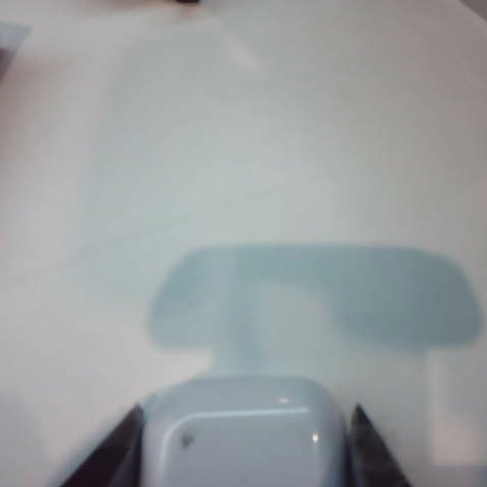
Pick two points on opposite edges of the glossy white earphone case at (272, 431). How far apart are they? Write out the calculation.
Actual size: about 4.2 cm
Edges: (142, 431), (345, 431)
Apparent size = 345 - 142 = 203 px
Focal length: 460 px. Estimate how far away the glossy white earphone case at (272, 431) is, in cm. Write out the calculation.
Distance = focal length * actual size / apparent size = 460 * 4.2 / 203 = 9.5 cm
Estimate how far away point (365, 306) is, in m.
0.120
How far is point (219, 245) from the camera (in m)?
0.123
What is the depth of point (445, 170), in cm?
13.5
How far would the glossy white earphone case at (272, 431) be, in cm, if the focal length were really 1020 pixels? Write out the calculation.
Distance = focal length * actual size / apparent size = 1020 * 4.2 / 203 = 21.1 cm
